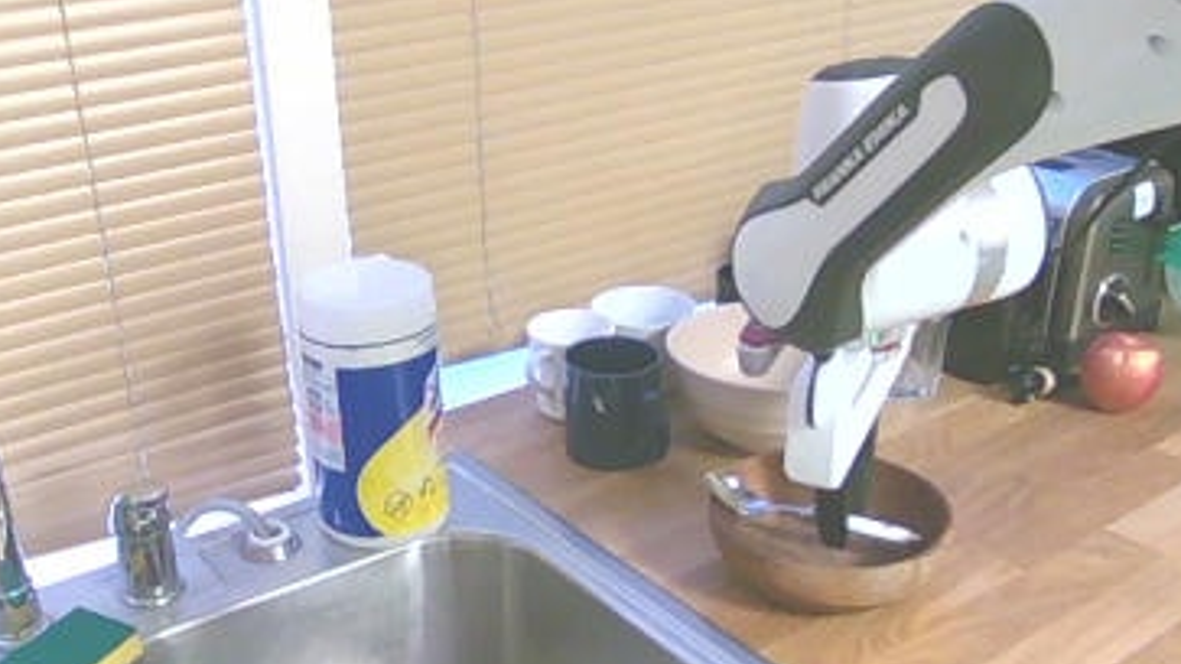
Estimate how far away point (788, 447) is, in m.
0.83
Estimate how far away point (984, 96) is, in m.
0.56
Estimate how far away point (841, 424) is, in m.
0.81
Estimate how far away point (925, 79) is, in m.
0.59
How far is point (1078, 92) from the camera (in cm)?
53.9
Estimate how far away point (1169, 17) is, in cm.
50.4
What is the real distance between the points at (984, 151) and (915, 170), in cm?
3.6
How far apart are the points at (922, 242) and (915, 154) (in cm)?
10.8
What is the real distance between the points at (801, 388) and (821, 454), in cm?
4.4
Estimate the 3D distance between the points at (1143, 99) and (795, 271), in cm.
19.6
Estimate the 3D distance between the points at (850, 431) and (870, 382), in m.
0.05
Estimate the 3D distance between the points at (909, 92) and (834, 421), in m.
0.27
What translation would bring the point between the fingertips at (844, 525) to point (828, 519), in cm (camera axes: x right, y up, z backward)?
-2.4, 1.0, 3.9
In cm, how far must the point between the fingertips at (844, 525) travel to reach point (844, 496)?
7.0
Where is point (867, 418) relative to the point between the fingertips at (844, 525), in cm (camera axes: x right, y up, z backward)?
-1.0, 8.4, 8.2
